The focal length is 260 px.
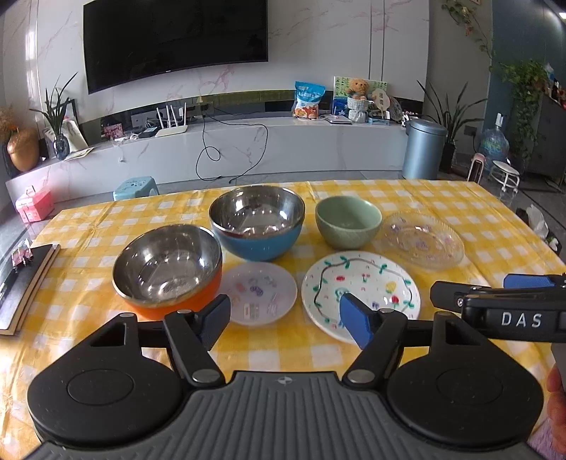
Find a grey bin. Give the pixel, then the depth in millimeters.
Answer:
(423,149), 1366 millimeters

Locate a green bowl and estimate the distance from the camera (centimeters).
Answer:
(348, 221), 40.2 centimeters

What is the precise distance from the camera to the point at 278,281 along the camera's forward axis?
0.320 metres

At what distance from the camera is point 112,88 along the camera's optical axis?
4.190 ft

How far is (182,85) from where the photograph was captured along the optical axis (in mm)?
1382

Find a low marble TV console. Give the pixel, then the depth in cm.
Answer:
(248, 149), 145.9 cm

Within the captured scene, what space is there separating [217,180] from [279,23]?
106.9cm

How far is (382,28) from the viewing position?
126.9 cm

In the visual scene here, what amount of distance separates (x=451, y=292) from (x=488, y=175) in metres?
2.246

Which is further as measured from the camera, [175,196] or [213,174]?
[213,174]

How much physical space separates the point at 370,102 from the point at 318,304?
1.616 metres

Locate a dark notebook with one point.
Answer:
(25, 283)

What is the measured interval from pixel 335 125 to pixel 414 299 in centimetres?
137.6

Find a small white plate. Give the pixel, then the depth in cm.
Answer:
[260, 293], 30.9 cm

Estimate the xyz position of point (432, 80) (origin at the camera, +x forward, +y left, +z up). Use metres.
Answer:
(1.495, -1.116, 1.171)

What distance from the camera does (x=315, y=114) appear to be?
154.0cm

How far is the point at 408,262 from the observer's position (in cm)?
35.2

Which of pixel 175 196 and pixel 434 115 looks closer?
pixel 175 196

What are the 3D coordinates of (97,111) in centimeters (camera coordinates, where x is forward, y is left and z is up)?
(134.6, 130.0, 87.0)

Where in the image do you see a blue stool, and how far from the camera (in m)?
(136, 188), 1.146 m

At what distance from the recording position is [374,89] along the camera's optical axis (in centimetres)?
150.1

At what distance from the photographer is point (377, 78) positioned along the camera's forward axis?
148.9 cm

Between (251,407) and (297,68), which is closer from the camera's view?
(251,407)
